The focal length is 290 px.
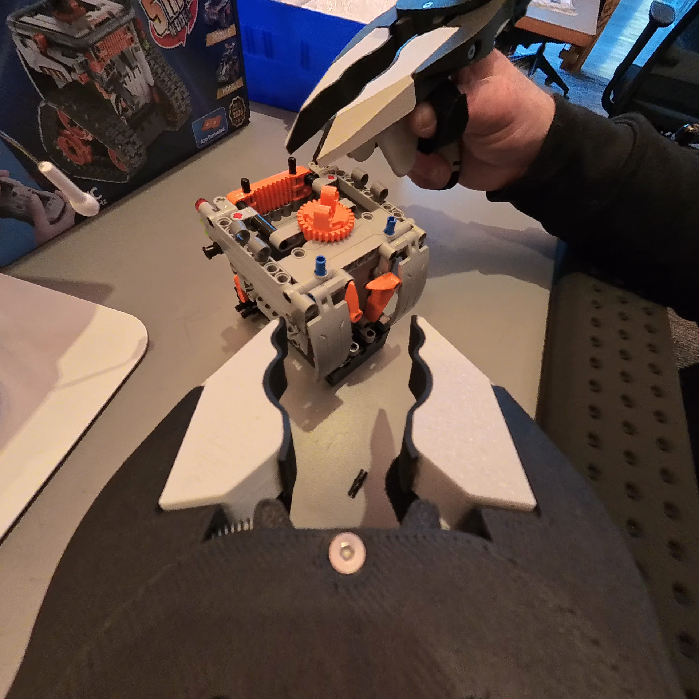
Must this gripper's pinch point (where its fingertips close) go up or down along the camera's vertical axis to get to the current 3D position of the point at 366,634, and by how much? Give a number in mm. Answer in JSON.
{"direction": "down", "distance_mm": 55}

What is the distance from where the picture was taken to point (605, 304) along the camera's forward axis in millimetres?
257

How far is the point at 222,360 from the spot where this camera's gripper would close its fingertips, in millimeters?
115

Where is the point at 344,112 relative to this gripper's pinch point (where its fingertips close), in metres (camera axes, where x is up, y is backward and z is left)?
(0.117, -0.012, 0.003)

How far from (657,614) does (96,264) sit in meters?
0.43

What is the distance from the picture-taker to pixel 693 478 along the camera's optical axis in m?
0.19

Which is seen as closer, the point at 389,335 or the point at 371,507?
the point at 371,507

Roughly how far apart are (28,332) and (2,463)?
9.1cm

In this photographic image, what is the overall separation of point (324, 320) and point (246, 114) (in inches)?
15.09

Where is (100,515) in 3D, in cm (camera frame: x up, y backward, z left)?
(-3.3, -5.8, 4.9)

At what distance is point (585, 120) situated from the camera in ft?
0.71

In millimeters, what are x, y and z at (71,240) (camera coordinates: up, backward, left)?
(95, -255, 241)

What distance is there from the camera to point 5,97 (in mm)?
191

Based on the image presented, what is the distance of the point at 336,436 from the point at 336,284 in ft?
0.35

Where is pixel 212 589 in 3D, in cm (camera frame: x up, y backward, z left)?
(-3.7, -4.5, 2.1)

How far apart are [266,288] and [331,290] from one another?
3.5 cm

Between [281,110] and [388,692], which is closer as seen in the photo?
[388,692]

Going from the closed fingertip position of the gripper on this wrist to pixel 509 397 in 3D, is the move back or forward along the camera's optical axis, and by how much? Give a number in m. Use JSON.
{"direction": "back", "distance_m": 0.065}

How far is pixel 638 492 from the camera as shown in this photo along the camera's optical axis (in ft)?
0.59

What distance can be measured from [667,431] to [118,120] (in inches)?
19.34

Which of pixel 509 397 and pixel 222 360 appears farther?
pixel 222 360

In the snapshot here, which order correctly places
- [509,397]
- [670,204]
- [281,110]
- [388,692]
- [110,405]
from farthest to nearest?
1. [281,110]
2. [670,204]
3. [110,405]
4. [509,397]
5. [388,692]

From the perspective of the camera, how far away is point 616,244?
254 millimetres

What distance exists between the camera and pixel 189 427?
0.08 metres

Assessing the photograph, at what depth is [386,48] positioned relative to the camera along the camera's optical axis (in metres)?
0.18

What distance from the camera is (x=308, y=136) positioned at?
7.62 inches

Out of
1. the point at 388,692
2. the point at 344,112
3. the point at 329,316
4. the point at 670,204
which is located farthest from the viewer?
the point at 670,204
